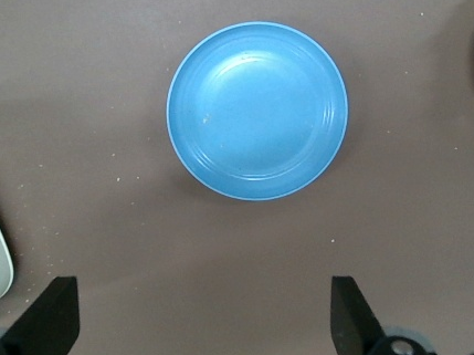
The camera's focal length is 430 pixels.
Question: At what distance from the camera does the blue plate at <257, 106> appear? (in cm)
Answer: About 48.2 centimetres

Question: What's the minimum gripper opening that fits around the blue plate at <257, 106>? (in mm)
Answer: About 198 millimetres

